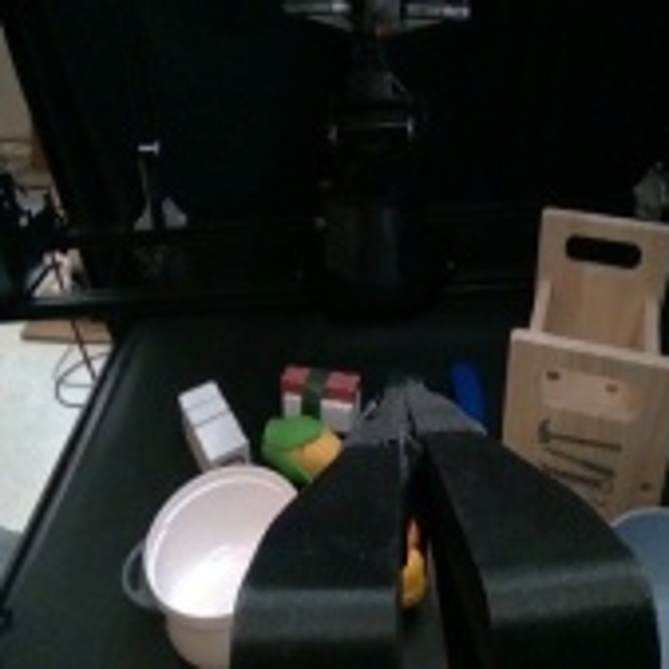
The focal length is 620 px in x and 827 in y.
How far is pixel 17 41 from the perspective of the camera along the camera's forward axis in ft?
2.476

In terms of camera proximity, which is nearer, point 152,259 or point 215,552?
point 215,552

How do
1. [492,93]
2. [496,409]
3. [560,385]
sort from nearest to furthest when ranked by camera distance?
[560,385]
[496,409]
[492,93]

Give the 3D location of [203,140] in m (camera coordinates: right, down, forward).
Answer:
(-0.165, -0.185, 0.807)

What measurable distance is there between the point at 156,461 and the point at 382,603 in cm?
57.5

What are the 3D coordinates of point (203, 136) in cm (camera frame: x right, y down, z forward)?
(-16.5, -18.9, 80.6)

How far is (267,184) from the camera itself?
0.829m

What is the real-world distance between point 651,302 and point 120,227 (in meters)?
0.653

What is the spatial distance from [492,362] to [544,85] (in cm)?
28.1

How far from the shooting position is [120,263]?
0.851 metres

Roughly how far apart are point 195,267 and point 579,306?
0.494 meters

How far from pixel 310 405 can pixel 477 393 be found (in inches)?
6.85

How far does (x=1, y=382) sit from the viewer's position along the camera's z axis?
209.2 centimetres

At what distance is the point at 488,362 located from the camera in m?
0.709

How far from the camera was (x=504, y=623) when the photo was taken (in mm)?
71

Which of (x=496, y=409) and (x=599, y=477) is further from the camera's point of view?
(x=496, y=409)

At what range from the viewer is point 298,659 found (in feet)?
0.233

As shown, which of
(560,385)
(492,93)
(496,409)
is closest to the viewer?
(560,385)

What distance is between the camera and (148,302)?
808 mm

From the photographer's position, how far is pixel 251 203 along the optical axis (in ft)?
2.754

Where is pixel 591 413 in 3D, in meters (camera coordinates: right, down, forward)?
(0.201, 0.046, 0.473)
